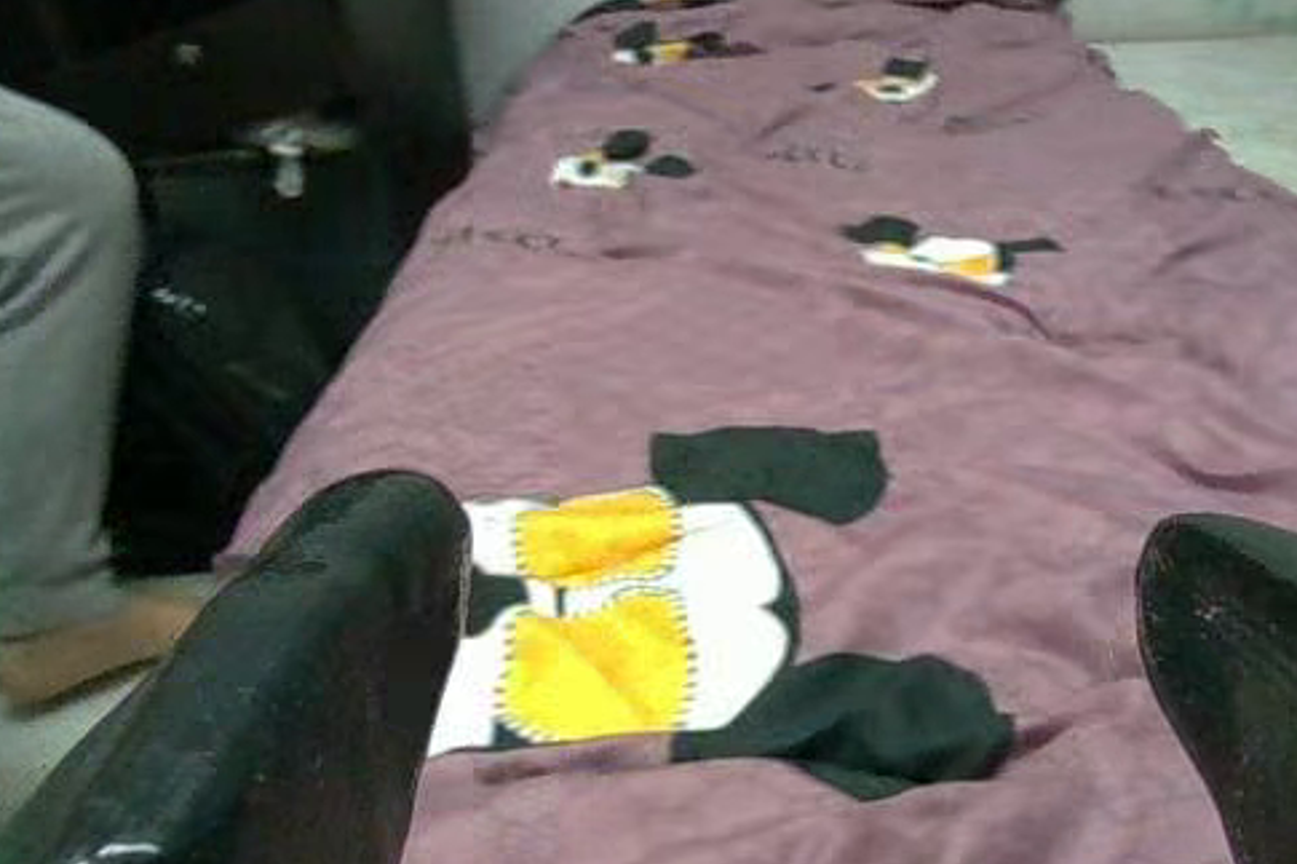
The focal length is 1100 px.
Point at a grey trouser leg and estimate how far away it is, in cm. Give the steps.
Location: (9, 215)
Edge pixels: (6, 92), (6, 635)
Apparent size = 635 - 92 = 543 px
Physical size ≈ 45.6 cm
Distance = focal length × physical size / apparent size = 1100 × 45.6 / 543 = 92.4 cm
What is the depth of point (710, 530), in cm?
43.9
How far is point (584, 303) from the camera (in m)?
0.663
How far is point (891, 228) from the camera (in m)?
0.752
